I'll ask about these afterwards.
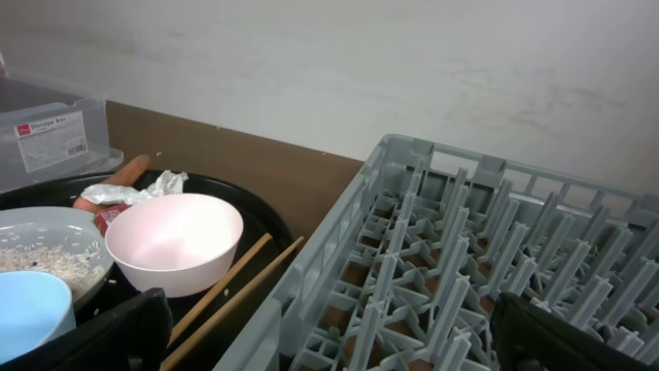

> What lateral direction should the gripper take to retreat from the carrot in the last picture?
right
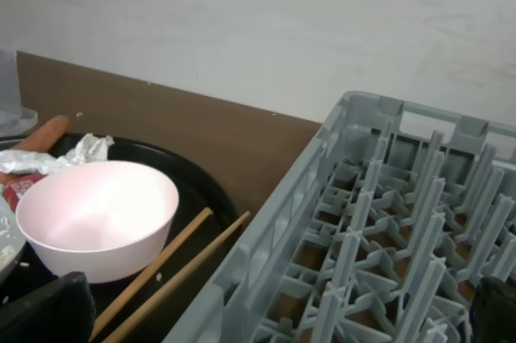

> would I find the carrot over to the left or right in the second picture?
left
